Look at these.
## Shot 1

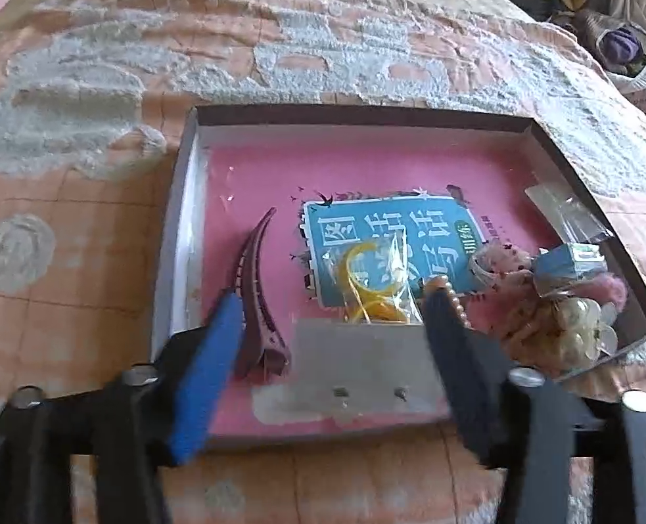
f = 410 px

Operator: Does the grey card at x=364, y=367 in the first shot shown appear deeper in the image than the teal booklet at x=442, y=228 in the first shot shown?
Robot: no
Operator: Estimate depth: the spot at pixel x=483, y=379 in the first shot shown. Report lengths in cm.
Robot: That's 8 cm.
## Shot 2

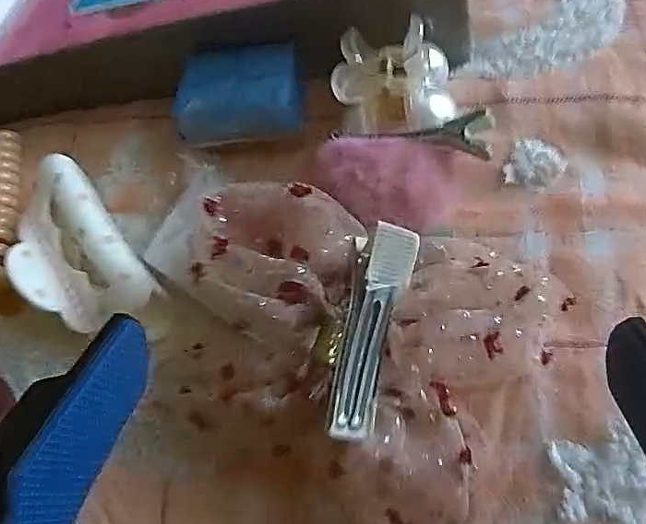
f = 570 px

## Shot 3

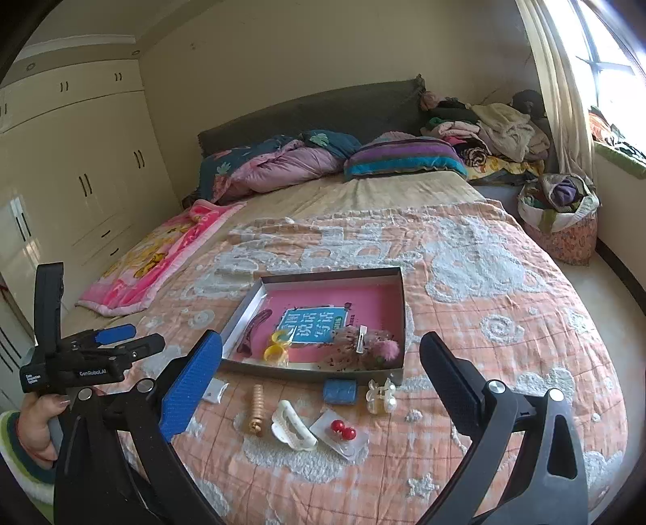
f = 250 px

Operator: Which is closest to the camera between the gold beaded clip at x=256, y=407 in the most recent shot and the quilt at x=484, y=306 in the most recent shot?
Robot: The gold beaded clip is nearer the lens.
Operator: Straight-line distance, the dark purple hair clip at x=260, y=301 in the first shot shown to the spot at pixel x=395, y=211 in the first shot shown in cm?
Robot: Around 12 cm.
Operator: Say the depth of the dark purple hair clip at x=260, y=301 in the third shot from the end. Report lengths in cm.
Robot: It's roughly 20 cm from the lens.
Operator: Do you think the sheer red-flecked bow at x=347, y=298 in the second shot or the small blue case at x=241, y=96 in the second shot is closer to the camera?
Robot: The sheer red-flecked bow.
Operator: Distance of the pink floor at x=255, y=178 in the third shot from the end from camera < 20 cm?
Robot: no
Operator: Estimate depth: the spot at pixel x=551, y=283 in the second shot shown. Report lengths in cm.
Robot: About 15 cm from the camera.
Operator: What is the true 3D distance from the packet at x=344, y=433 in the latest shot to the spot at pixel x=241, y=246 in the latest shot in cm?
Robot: Close to 68 cm.
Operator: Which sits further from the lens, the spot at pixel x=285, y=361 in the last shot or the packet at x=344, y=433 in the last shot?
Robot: The farther one is the spot at pixel x=285, y=361 in the last shot.
